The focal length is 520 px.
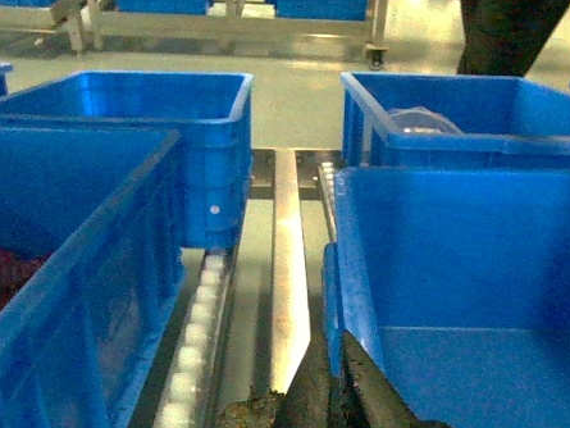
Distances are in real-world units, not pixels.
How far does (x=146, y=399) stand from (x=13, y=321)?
25.0 cm

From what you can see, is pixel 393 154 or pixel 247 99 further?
pixel 247 99

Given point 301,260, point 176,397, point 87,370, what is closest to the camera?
point 87,370

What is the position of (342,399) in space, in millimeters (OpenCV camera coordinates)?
(10, 33, 89)

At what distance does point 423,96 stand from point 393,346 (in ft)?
2.03

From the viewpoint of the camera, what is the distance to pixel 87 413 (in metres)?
0.31

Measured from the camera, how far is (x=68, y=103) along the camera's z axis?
2.911 ft

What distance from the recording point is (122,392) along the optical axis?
1.234ft

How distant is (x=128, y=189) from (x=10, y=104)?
1.448 ft

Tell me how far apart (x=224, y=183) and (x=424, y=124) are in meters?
0.32

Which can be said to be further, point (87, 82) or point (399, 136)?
point (87, 82)

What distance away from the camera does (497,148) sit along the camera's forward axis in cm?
53.4

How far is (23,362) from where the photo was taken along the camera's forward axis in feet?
0.73

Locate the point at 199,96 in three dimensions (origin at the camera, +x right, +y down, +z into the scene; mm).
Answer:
(-158, -216, 967)

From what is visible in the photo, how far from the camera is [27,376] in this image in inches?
8.95

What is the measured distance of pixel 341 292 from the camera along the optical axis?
0.886ft

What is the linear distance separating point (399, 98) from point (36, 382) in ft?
2.79

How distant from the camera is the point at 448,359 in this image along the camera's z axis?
45.8 cm

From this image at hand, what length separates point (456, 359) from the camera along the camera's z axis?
1.504 ft

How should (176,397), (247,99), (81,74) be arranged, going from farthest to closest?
(81,74) → (247,99) → (176,397)

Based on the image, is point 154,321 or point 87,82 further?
point 87,82

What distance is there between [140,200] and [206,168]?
0.19 meters

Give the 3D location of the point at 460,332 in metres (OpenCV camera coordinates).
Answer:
(0.168, 0.114, 0.490)
